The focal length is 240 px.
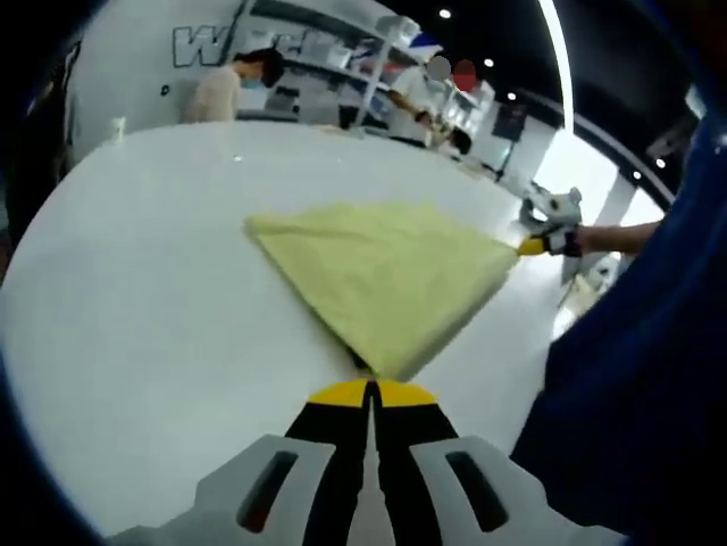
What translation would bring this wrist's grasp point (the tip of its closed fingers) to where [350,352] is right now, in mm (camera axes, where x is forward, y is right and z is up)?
(45, -11, -6)

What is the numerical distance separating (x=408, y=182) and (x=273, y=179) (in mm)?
363

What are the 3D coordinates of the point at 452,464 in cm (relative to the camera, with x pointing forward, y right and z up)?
(5.4, 2.6, -5.9)

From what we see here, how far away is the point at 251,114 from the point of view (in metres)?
1.551

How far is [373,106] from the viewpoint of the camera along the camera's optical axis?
2.824m

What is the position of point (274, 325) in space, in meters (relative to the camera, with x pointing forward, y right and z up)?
(0.164, -0.070, -0.038)

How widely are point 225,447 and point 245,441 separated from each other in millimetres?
13

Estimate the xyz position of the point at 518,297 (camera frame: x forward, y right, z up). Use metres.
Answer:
(0.319, 0.228, -0.037)

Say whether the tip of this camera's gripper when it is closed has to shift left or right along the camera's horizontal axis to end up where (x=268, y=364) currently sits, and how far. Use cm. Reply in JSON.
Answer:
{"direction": "left", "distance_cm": 6.3}

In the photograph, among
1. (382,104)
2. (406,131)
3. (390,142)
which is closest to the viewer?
(390,142)

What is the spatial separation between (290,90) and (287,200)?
9.031 ft

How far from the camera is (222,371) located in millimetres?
123

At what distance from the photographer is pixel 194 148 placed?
0.404 metres

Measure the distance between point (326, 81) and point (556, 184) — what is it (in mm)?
5063

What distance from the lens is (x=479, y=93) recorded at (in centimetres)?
347.8

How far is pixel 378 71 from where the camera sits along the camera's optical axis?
75.51 inches

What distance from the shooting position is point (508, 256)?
0.395 m

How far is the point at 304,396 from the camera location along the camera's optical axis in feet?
0.436

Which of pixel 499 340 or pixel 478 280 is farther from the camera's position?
pixel 478 280

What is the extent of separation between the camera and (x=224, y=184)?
0.300m

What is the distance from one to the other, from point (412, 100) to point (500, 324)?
169.2cm

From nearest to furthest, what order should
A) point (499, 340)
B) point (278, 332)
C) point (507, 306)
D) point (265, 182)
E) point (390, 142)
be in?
1. point (278, 332)
2. point (499, 340)
3. point (507, 306)
4. point (265, 182)
5. point (390, 142)

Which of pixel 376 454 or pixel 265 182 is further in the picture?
pixel 265 182

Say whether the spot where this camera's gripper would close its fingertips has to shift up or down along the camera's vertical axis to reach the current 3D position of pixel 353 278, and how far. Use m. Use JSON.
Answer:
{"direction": "up", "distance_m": 0.046}

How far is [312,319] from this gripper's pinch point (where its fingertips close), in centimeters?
7.1

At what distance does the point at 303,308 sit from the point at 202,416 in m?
0.113
